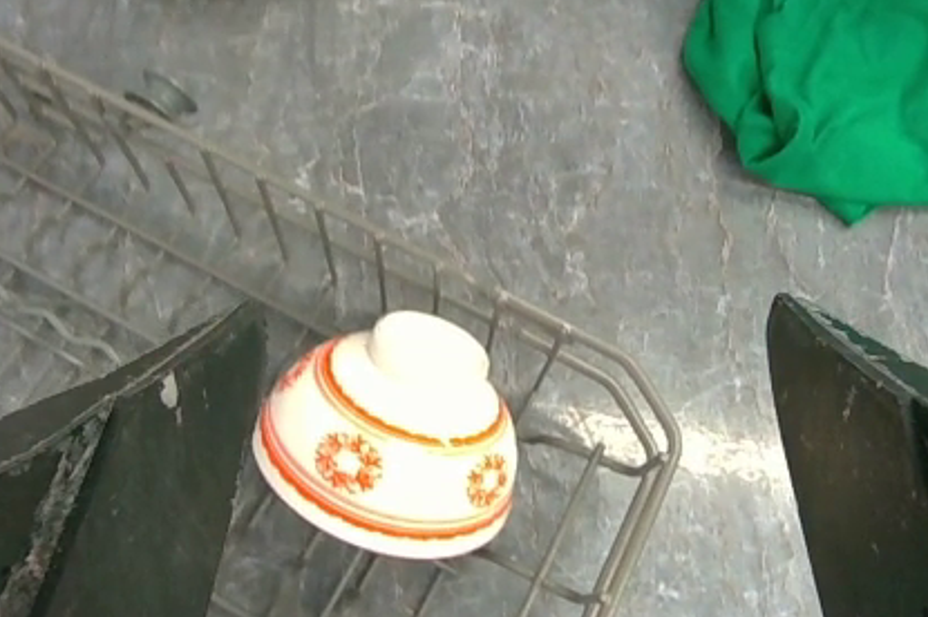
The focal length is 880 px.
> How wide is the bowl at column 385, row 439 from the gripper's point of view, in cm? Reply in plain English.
From the image, the width of the bowl at column 385, row 439 is estimated at 9.3cm.
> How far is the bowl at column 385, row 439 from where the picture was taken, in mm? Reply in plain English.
The bowl at column 385, row 439 is at a depth of 325mm.
